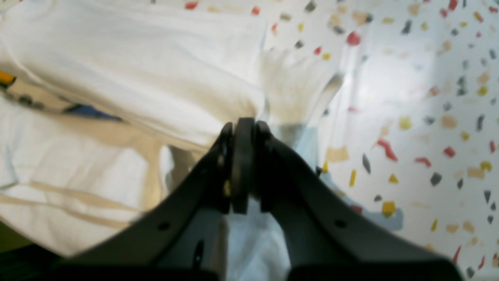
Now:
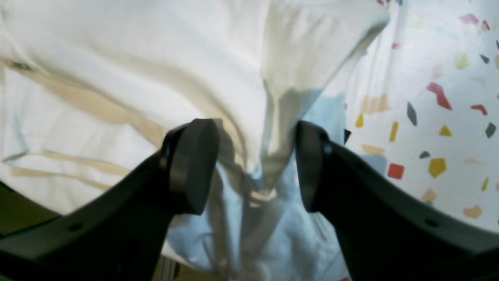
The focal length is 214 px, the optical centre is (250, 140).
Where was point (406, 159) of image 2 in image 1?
[363, 202]
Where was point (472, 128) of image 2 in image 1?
[415, 177]
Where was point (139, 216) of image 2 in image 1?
on the gripper
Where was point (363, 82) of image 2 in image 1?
[327, 135]
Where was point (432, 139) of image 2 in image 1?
[383, 185]
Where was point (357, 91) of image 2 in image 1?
[322, 142]
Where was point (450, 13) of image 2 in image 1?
[393, 85]
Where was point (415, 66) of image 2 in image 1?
[368, 125]
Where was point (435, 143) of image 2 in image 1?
[386, 189]
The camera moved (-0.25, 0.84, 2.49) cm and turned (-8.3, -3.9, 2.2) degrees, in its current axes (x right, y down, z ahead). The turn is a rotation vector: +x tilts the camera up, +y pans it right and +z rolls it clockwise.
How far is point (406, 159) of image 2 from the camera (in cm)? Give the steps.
Match in image 1: (363, 202)
Lens distortion: small
Without the rotation = (363, 202) rotated by (8.3, 3.9, -2.2) degrees = (380, 167)
Parallax in x = 380 - 406 = -26 px
Pixels from centre = 380 - 250 = 130 px
Depth = (focal length * move right - pixels from centre * move ahead) / parallax = (214 * (-0.25) - 130 * 2.49) / (-26) = (-53.5 - 323.7) / (-26) = -377.2 / (-26) = 14.5 cm
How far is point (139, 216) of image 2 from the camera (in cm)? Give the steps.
Match in image 1: it moves with the camera, so can't triangulate
Depth ~ 6.9 cm
